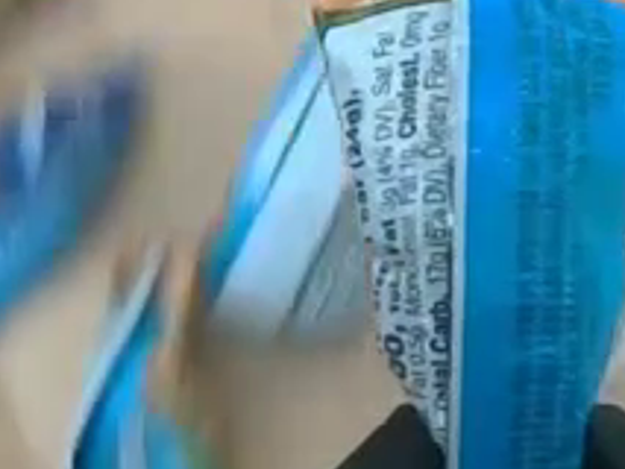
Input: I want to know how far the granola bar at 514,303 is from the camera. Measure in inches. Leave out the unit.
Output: 3.3
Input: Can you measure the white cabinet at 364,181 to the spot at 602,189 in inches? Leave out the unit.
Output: no white cabinet in view
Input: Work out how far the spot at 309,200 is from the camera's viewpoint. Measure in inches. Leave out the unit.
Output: 7.1
